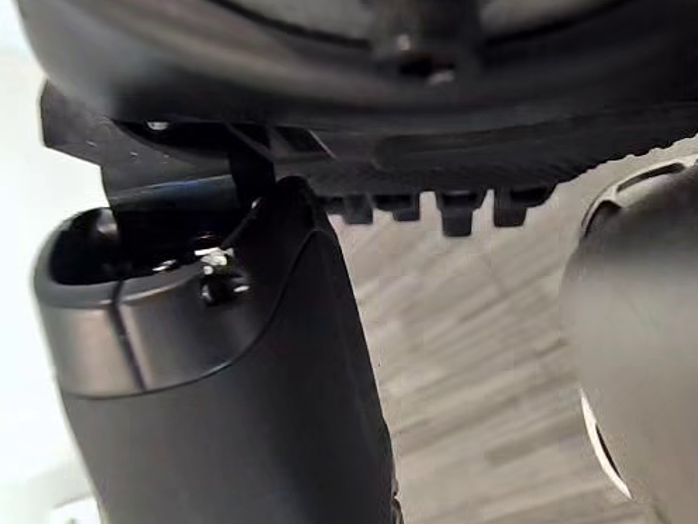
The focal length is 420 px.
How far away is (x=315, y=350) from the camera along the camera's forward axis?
0.065 metres

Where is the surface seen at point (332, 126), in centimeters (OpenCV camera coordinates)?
(-0.2, -1.9, 5.9)

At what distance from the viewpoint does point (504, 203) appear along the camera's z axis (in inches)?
4.14

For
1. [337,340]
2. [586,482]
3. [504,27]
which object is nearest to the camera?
[504,27]

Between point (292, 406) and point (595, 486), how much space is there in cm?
76.1

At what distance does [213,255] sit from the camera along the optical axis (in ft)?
0.180

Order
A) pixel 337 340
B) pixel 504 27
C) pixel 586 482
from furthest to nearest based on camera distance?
pixel 586 482 → pixel 337 340 → pixel 504 27

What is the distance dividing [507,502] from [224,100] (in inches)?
34.56

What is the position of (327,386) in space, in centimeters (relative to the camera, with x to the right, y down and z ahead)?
(-0.3, 2.0, 6.7)

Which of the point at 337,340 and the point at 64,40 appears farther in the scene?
the point at 337,340

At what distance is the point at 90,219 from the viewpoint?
67 mm

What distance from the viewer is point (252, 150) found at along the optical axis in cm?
6.7

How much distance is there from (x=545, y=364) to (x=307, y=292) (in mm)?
699

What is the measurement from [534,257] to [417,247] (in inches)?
9.09

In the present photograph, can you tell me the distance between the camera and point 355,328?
79 mm

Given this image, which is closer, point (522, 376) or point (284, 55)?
point (284, 55)

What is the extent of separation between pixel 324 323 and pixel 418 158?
0.109 ft

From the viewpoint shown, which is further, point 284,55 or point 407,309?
point 407,309

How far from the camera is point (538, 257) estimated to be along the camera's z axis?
64.9 cm

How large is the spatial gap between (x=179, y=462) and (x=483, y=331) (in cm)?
73.4

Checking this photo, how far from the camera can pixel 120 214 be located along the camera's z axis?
65 millimetres

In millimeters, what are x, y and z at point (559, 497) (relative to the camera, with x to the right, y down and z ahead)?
(345, 387, 673)

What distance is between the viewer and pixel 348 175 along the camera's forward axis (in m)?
0.082
